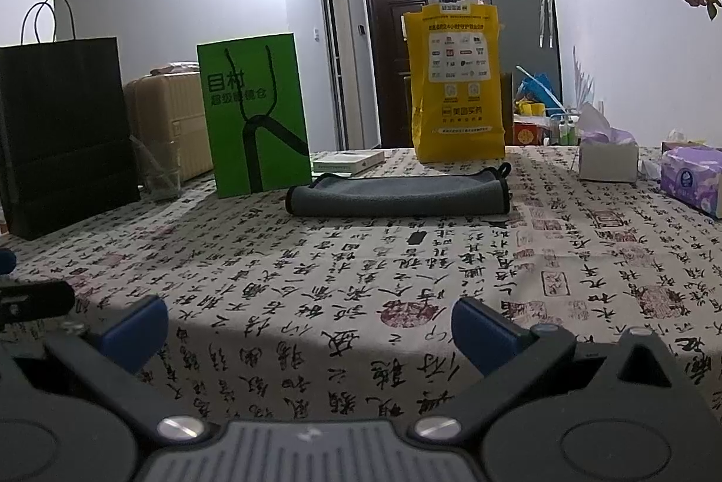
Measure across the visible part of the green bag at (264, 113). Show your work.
Physical size ≈ 16.7 cm
Opposite edges: (206, 121), (302, 108)
Size in pixels = √((302 − 206)² + (121 − 108)²) = 97 px
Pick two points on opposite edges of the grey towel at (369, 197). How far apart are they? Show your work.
Physical size ≈ 28.9 cm
Opposite edges: (286, 202), (508, 189)
Size in pixels = √((508 − 286)² + (202 − 189)²) = 222 px
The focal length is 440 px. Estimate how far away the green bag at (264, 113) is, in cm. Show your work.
Distance from the camera = focal length × physical size / size in pixels = 440 × 16.7 / 97 = 75.8 cm
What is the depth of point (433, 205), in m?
0.529
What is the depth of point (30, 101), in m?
0.608
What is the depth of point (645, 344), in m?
0.067
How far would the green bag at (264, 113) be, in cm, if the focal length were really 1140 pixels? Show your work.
Distance from the camera = focal length × physical size / size in pixels = 1140 × 16.7 / 97 = 196.3 cm
